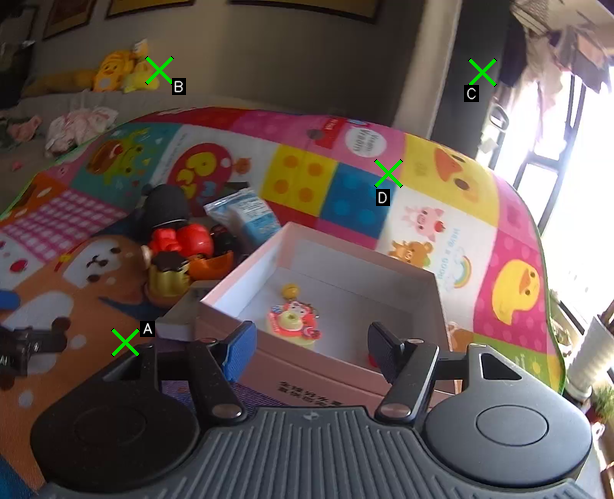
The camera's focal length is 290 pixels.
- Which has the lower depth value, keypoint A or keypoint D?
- Keypoint A.
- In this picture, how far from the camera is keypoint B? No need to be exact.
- 108 centimetres.
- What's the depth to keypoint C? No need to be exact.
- 71 centimetres.
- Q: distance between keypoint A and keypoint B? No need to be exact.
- 149 centimetres.
